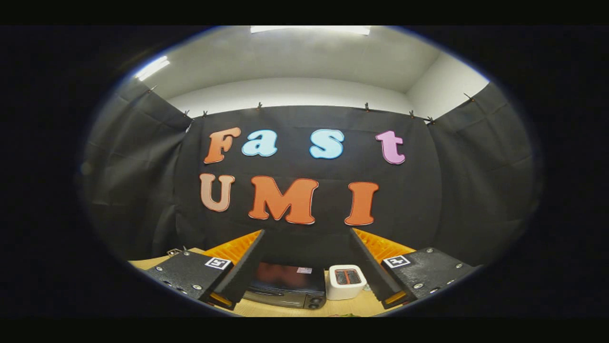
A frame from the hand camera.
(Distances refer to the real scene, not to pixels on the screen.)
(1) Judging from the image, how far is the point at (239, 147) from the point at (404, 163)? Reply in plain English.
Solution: Straight-line distance, the point at (239, 147) to the point at (404, 163): 0.908 m.
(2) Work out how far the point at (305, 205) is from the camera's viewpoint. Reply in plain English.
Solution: The depth at the point at (305, 205) is 0.707 m.
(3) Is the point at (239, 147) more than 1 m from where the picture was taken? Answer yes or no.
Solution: no
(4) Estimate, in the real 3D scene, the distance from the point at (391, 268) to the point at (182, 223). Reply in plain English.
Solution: The distance from the point at (391, 268) to the point at (182, 223) is 1.205 m.
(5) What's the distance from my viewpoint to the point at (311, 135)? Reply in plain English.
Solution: Relative to the camera, the point at (311, 135) sits at a depth of 0.759 m.
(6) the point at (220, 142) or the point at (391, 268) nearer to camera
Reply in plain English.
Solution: Comparing the point at (220, 142) with the point at (391, 268), the nearer to the camera is the point at (391, 268).
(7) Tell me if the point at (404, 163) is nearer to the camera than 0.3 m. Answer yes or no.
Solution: no
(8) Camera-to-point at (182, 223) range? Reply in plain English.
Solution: The point at (182, 223) appears at a camera distance of 0.772 m.
